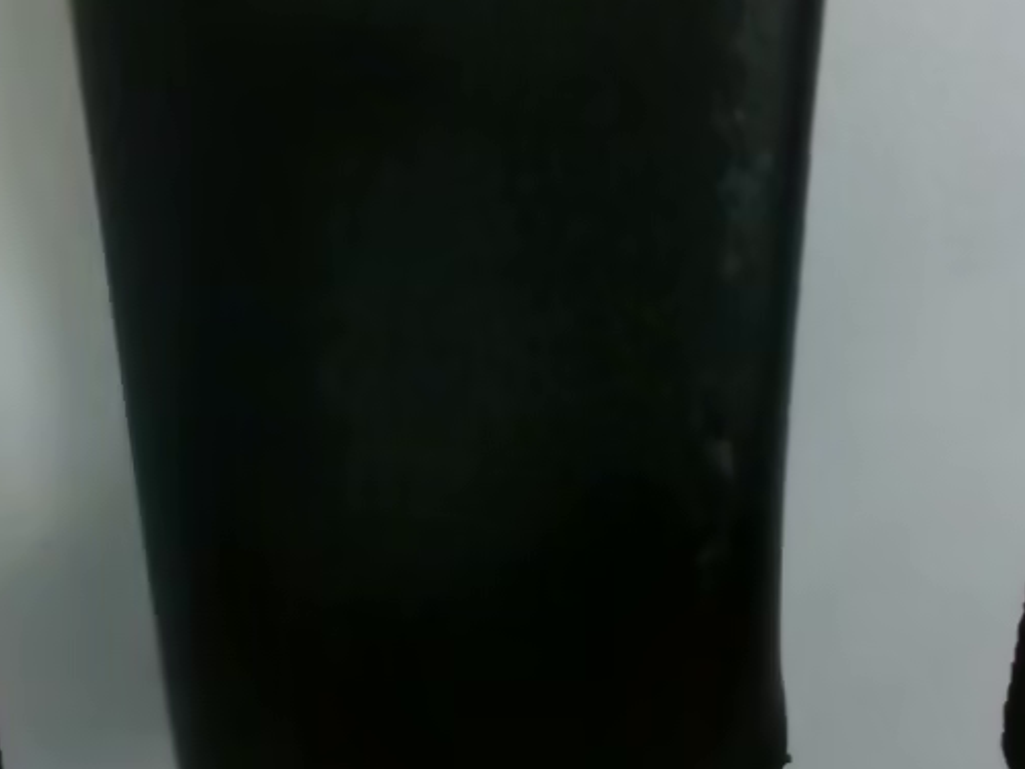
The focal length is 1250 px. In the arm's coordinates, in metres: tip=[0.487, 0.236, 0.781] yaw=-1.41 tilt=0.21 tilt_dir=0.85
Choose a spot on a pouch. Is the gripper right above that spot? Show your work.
Pouch: at (454, 387)
Going straight down, the gripper lands at: (506, 642)
Gap right in the image ≈ -0.005 m
Gap up in the image ≈ 0.028 m
Image right, in the arm's axes = (cos(yaw), sin(yaw)) = (cos(-1.41), sin(-1.41)) = (0.160, -0.987)
Image up, in the arm's axes = (-sin(yaw), cos(yaw)) = (0.987, 0.160)
Move = gap right × image right + gap up × image up = -0.005 × (0.160, -0.987) + 0.028 × (0.987, 0.160) = (0.027, 0.009) m
New position = tip + move = (0.487, 0.236) + (0.027, 0.009) = (0.514, 0.245) m
Length of the move = √(0.027² + 0.009²) = 0.028 m
Lined up (within 0.02 m)? 0.028 ≥ 0.02, so no
